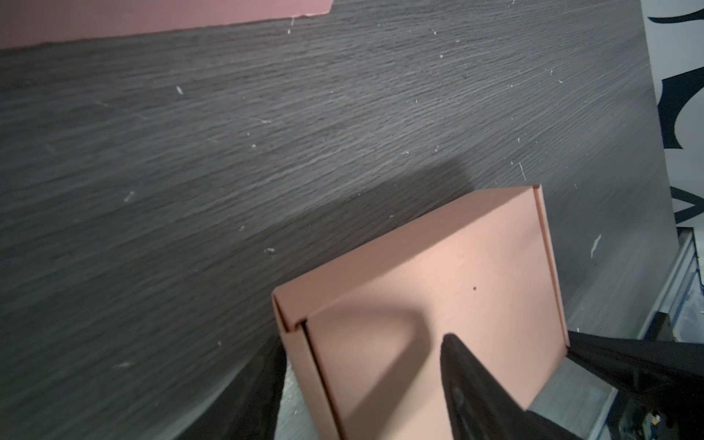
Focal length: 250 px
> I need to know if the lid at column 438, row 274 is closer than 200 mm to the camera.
yes
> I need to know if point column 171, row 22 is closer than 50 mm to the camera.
no
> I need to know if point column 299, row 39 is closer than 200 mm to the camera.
yes
